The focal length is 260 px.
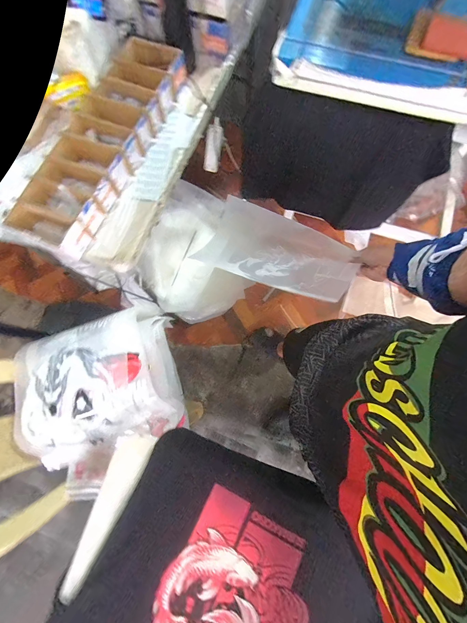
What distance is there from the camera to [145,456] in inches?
20.58

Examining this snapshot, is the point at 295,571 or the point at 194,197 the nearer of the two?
the point at 295,571

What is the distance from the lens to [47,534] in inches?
44.36

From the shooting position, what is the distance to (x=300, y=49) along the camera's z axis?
0.547 m

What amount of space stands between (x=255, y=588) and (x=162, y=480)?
249 mm

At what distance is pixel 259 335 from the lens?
1.314 meters

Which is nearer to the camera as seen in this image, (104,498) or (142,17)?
(104,498)

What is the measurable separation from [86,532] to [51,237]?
631mm

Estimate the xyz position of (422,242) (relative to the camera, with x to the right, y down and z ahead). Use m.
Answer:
(0.327, -0.119, 0.460)

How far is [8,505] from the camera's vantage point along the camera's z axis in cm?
122.3

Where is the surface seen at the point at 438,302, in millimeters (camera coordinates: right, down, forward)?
(297, -13, 384)

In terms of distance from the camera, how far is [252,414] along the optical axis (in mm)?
1292

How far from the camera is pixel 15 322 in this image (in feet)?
4.799

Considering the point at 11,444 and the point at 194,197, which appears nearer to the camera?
the point at 11,444

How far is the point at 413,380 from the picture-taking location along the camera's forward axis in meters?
0.219

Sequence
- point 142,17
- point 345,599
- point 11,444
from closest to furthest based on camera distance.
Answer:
point 345,599 → point 11,444 → point 142,17

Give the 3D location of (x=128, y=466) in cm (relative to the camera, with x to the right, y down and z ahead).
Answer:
(-20.5, 30.4, 50.4)

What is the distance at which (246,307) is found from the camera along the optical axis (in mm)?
1412

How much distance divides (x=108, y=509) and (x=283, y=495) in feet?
1.098

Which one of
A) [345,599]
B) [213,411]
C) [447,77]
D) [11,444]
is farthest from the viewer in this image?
[213,411]

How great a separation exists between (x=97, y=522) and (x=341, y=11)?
1.136 meters

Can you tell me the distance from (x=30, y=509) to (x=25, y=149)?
0.953m

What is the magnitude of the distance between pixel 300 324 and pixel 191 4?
3.980ft
